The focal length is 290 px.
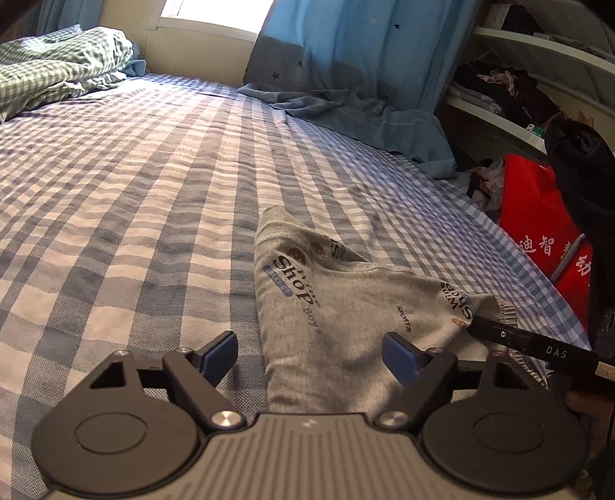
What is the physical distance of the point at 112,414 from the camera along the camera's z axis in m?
0.05

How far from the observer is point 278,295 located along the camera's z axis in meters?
0.17

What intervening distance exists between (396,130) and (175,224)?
3.622ft

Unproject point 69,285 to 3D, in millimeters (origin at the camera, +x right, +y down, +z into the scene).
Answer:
(-164, 14, 141)

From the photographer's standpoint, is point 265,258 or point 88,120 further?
point 88,120

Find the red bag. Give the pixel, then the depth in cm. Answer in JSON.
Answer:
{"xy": [538, 223], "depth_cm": 52.7}

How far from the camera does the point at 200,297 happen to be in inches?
7.25

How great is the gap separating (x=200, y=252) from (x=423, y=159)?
1051 millimetres

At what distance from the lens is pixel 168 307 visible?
6.59 inches

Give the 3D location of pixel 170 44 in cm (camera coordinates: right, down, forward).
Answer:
(-61.6, -97.1, 84.8)

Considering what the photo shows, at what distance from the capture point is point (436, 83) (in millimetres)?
1070

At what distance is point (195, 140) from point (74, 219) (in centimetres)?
27.2

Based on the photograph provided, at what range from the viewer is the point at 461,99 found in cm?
105.9

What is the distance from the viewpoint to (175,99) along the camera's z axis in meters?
0.60

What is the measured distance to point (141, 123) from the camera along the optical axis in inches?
15.75

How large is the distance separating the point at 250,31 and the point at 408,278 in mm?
1275

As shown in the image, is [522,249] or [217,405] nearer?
[217,405]

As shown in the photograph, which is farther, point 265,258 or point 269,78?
point 269,78
